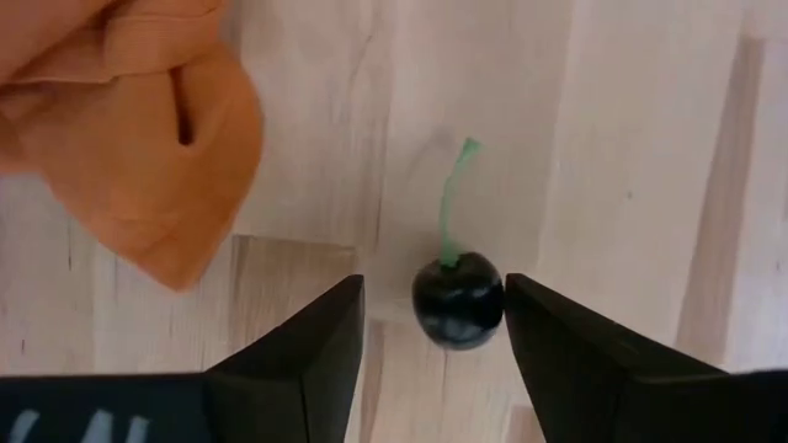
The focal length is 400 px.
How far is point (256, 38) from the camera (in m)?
0.113
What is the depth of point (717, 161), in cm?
11.2
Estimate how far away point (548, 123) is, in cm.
11.3
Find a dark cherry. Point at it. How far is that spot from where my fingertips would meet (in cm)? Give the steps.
Where the fingertips would meet: at (440, 289), depth ≈ 10.9 cm
Dark cherry: at (458, 291), depth ≈ 10.1 cm
Forward = object depth − fingertip depth = 10.1 − 10.9 = -0.8 cm
Right of the fingertips ≈ 0.4 cm
Down from the fingertips ≈ -0.1 cm
Total distance = √(forward² + right² + down²) = √((-0.8)² + 0.4² + (-0.1)²) = 0.9 cm
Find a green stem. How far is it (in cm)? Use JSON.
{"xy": [450, 251], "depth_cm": 11.8}
